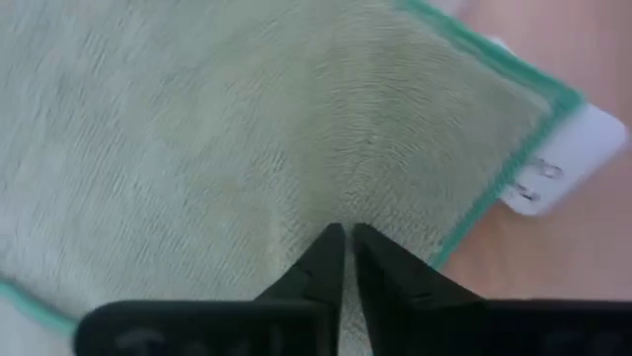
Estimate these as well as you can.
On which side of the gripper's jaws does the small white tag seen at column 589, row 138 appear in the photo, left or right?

right

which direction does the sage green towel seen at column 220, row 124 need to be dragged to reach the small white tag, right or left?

right

